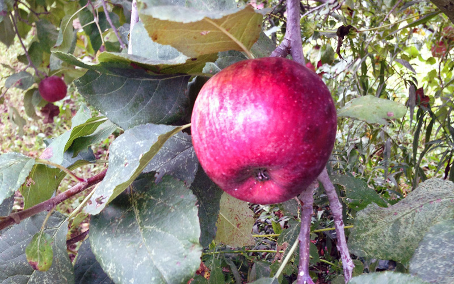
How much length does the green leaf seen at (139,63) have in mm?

96

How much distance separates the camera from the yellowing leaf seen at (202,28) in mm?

230

